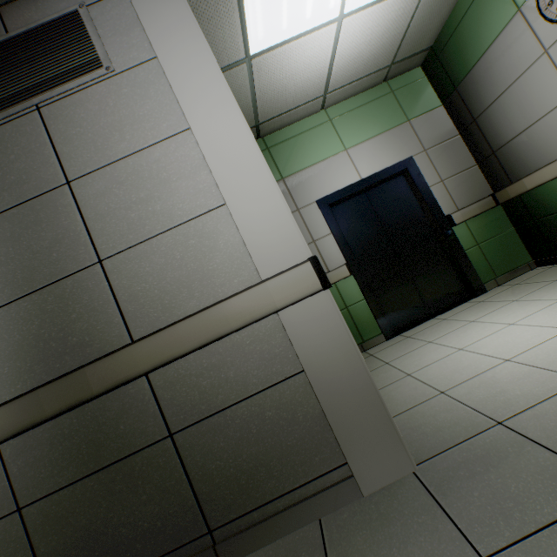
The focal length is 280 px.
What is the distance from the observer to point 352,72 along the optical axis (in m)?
3.55

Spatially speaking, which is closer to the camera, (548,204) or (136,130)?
(136,130)

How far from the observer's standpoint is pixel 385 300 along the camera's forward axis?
151 inches

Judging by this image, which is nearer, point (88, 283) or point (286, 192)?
point (88, 283)

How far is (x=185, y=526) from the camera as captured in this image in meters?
1.35

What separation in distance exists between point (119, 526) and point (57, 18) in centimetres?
280

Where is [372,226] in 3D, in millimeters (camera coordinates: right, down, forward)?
(1342, -736, 3957)

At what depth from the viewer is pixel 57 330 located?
146 centimetres

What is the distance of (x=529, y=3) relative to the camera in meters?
2.63

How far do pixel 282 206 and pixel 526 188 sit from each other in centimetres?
359

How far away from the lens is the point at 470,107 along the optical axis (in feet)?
11.9

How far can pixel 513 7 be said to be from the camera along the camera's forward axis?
2754mm

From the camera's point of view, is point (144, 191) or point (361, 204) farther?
point (361, 204)

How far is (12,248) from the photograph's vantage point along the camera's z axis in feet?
4.94

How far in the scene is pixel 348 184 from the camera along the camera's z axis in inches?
154

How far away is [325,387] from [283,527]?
2.23ft

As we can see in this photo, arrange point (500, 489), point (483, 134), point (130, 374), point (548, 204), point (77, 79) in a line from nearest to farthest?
1. point (500, 489)
2. point (130, 374)
3. point (77, 79)
4. point (548, 204)
5. point (483, 134)

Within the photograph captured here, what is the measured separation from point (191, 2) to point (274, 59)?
1017 millimetres

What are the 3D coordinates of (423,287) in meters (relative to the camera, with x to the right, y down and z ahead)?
(2.01, 0.13, 3.87)

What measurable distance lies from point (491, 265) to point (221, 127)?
13.0 feet

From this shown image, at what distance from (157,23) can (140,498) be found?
257 cm

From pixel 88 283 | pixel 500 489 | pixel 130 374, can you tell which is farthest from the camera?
pixel 88 283

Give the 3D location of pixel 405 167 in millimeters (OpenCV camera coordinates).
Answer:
(1772, -1553, 3896)
